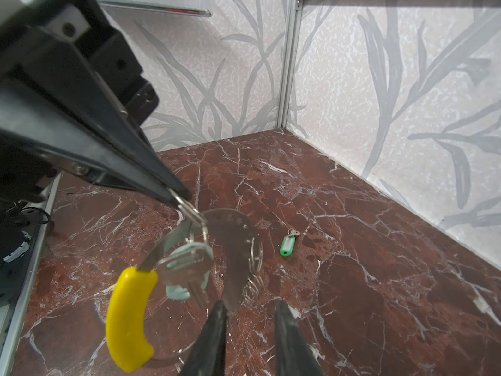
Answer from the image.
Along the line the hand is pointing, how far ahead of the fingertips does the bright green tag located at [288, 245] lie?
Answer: Around 24.5 centimeters
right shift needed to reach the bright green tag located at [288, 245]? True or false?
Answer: True
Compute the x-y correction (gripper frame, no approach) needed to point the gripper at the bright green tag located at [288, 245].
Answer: Right: 7.8 centimeters, then down: 17.8 centimeters
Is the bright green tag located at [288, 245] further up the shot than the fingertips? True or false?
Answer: True
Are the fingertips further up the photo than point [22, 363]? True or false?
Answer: True
